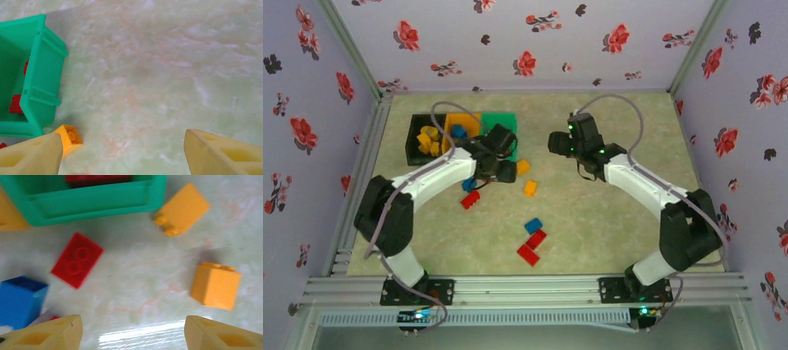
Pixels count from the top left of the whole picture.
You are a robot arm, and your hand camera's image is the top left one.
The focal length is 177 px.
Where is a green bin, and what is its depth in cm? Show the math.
Position in the image: (42, 79)
Endpoints: (20, 19), (20, 137)
Span in the image = 137 − 19 = 118 px
Physical span ≈ 18.3 cm
Distance from the camera = focal length × physical span ÷ span in the image = 177 × 18.3 ÷ 118 = 27.4 cm
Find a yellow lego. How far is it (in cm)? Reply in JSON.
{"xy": [67, 139], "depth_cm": 23.5}
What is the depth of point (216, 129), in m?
0.216
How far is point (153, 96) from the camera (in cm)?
25.4
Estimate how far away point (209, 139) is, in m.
0.077
